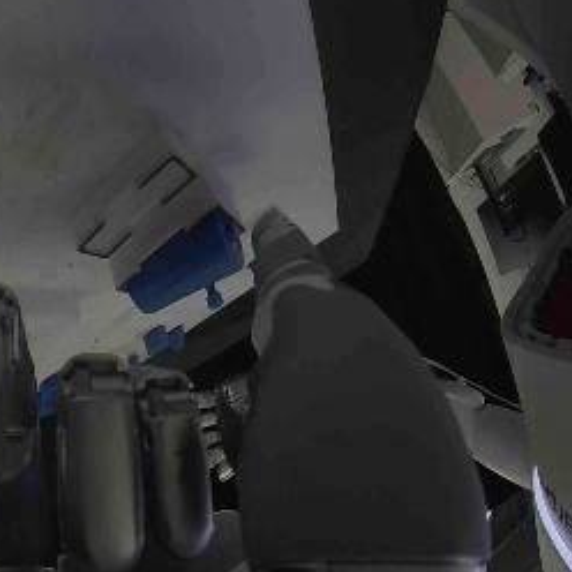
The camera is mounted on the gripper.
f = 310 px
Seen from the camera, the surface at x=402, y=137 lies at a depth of 10.0 inches.
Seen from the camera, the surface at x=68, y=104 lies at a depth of 3.0 inches.
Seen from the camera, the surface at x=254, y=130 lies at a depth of 5.7 inches.
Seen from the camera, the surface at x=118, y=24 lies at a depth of 2.7 inches.
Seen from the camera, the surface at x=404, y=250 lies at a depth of 54.0 inches.
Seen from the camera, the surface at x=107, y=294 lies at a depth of 7.3 inches.
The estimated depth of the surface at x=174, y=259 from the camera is 5.6 inches.
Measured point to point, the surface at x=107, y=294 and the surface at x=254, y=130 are 5.1 inches apart.
